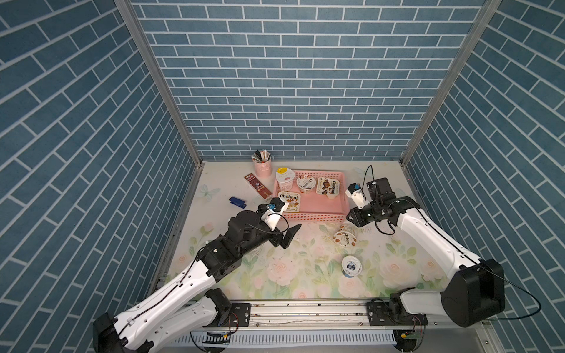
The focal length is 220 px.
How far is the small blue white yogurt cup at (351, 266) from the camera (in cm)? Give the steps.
Actual size ≈ 8.0 cm
Edges: (351, 254), (351, 277)
Size in pixels = 277 − 254 = 23 px
Depth = focal length × actual size / size in pixels = 220 × 8.0 / 23 = 76.5 cm
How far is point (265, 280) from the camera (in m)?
0.826
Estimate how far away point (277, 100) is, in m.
0.980
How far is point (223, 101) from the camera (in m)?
0.985
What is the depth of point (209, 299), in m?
0.644
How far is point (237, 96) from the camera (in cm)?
96.7
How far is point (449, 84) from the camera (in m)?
0.905
